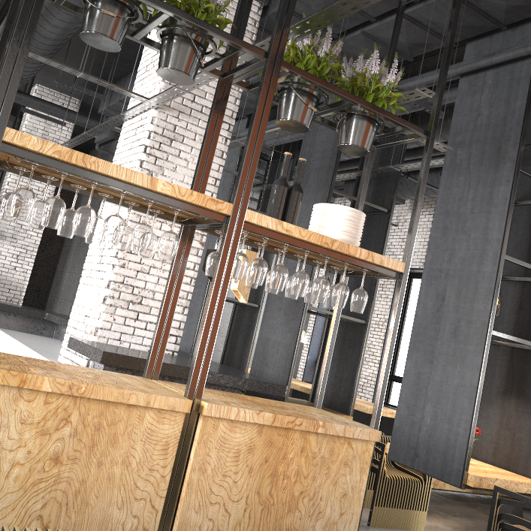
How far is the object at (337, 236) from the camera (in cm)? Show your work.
Edge pixels: (315, 232), (360, 238)
True size: about 28.5 cm
Size in the image = sqrt((360 - 315)^2 + (238 - 232)^2) = 45 px
Focal length: about 670 px
Distance = focal length * true size / size in the image = 670 * 28.5 / 45 = 424.3 cm
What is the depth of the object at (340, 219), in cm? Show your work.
Edge pixels: (310, 218), (365, 216)
True size: about 34.3 cm
Size in the image = sqrt((365 - 310)^2 + (218 - 216)^2) = 55 px
Distance = focal length * true size / size in the image = 670 * 34.3 / 55 = 417.8 cm
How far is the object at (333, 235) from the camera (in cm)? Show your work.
Edge pixels: (308, 227), (359, 242)
True size: about 33.2 cm
Size in the image = sqrt((359 - 308)^2 + (242 - 227)^2) = 53 px
Distance = focal length * true size / size in the image = 670 * 33.2 / 53 = 419.7 cm
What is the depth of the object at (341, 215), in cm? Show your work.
Edge pixels: (311, 212), (364, 214)
True size: about 33.4 cm
Size in the image = sqrt((364 - 311)^2 + (214 - 212)^2) = 53 px
Distance = focal length * true size / size in the image = 670 * 33.4 / 53 = 422.2 cm
